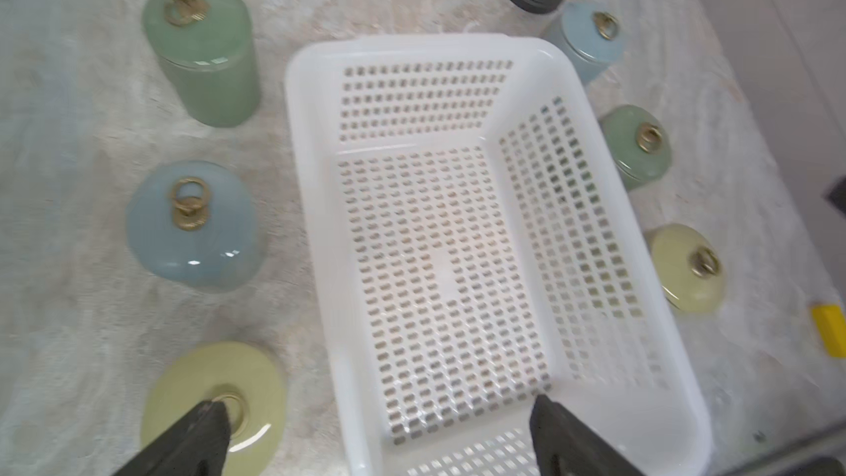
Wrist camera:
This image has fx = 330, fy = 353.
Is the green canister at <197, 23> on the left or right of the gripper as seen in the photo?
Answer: left
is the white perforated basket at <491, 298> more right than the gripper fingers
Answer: Yep.
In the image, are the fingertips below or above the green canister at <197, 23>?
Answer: Below.
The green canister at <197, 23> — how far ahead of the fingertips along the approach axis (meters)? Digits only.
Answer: 0.221
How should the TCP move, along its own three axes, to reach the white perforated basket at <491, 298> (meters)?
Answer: right by 0.110, down by 0.131, forward by 0.206
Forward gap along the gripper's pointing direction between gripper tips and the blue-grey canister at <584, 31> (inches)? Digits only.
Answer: 13.3
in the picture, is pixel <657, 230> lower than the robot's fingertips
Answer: Nope.
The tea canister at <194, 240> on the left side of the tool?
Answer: Yep.
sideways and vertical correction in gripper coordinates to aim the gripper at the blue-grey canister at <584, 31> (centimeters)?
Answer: right by 21.4, up by 9.7
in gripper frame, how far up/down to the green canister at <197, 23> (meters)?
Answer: up by 0.099
